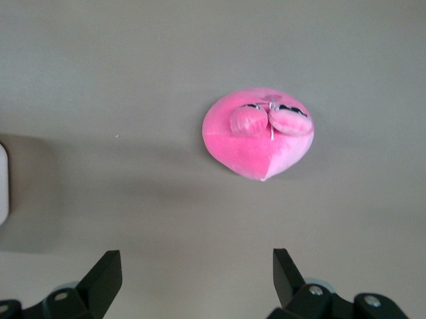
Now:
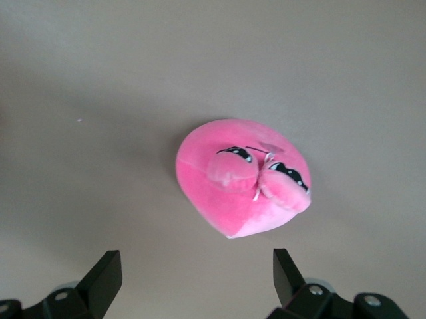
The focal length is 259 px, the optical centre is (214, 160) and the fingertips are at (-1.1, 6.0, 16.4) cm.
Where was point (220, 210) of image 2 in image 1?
[249, 157]
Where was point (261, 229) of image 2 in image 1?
[285, 162]
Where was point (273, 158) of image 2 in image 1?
[276, 105]
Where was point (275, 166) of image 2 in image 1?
[278, 108]
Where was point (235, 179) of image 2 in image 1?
[253, 122]
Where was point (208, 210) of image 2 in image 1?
[239, 162]
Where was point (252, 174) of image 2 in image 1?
[263, 115]
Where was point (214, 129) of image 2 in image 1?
[224, 101]
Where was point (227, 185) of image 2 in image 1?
[248, 128]
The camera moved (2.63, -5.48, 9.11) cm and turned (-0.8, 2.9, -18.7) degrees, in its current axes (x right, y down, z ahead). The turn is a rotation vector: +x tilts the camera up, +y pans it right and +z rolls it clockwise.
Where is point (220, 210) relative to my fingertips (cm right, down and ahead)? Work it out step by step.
In image 1: (249, 157)
Lens distortion: small
Without the rotation = (249, 157) rotated by (0.8, -2.9, 18.7) degrees = (236, 163)
Shift in y = 163 - 210 = -47 px
Pixels from centre = 163 - 160 = 3 px
Depth = (focal length · move down - pixels from centre · move ahead) / shift = (259 · (-5.48) - 3 · 9.11) / (-47) = (-1419.32 - 27.33) / (-47) = -1446.65 / (-47) = 30.8 cm
Right of the camera = (x - centre x) · depth / focal length = (220 - 214) · 30.8 / 259 = 0.7 cm
Down from the camera = (y - centre y) · depth / focal length = (210 - 160) · 30.8 / 259 = 5.9 cm
Offset = (right, down, depth) - fingertips = (0.7, 5.9, 30.8) - (-1.1, 6.0, 16.4) = (1.8, -0.1, 14.4) cm
Would the fingertips close on that exact spot? no
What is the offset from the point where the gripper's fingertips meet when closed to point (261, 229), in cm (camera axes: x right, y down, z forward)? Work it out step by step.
In image 1: (285, 162)
Lens distortion: small
Without the rotation = (285, 162) rotated by (0.8, -2.9, 18.7) degrees = (268, 179)
Shift in y = 179 - 229 = -50 px
Pixels from centre = 179 - 160 = 19 px
Depth = (focal length · move down - pixels from centre · move ahead) / shift = (259 · (-5.48) - 19 · 9.11) / (-50) = (-1419.32 - 173.09) / (-50) = -1592.41 / (-50) = 31.8 cm
Right of the camera = (x - centre x) · depth / focal length = (261 - 214) · 31.8 / 259 = 5.8 cm
Down from the camera = (y - centre y) · depth / focal length = (229 - 160) · 31.8 / 259 = 8.5 cm
Offset = (right, down, depth) - fingertips = (5.8, 8.5, 31.8) - (-1.1, 6.0, 16.4) = (6.9, 2.5, 15.4) cm
Would the fingertips close on that exact spot? no
